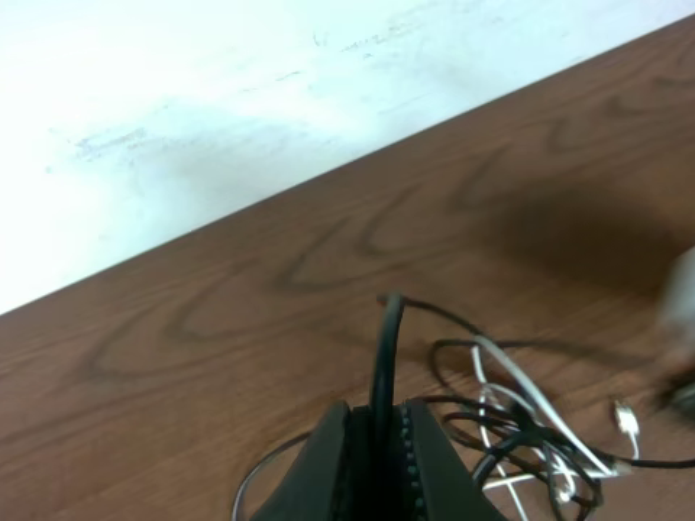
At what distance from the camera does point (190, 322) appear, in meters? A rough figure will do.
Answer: Around 0.47 meters.
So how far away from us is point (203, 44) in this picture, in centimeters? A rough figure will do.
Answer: Point (203, 44) sits about 36 centimeters away.
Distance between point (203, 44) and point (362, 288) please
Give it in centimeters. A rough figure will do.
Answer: I'd say 25 centimeters.
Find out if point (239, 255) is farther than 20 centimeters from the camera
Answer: yes
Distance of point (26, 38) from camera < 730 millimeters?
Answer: yes
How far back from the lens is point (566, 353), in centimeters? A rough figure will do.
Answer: 41 centimeters or so.
